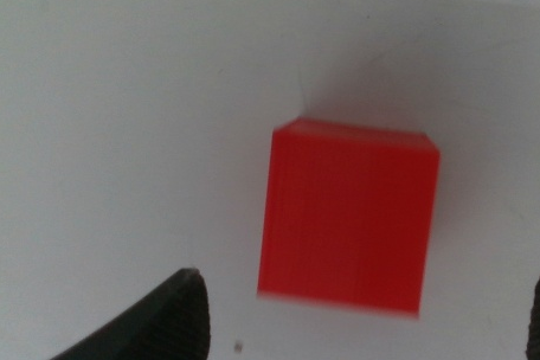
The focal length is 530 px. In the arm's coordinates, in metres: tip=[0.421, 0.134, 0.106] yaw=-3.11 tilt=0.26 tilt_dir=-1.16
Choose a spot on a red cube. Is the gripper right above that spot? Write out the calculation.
Red cube: at (349, 217)
Spot straight below the gripper: (376, 252)
Offset right in the image ~ -0.009 m
Offset up in the image ~ 0.011 m
Image right, in the arm's axes = (cos(yaw), sin(yaw)) = (cos(-3.11), sin(-3.11)) = (-1.000, -0.032)
Image up, in the arm's axes = (-sin(yaw), cos(yaw)) = (0.032, -1.000)
Move = offset right * image right + offset up * image up = -0.009 * (-1.000, -0.032) + 0.011 * (0.032, -1.000) = (0.009, -0.011) m
Goal = tip + move = (0.421, 0.134) + (0.009, -0.011) = (0.430, 0.123) m
Distance to move = sqrt(0.009**2 + (-0.011)**2) = 0.014 m
Lined up (within 0.02 m)? 0.014 < 0.02, so yes
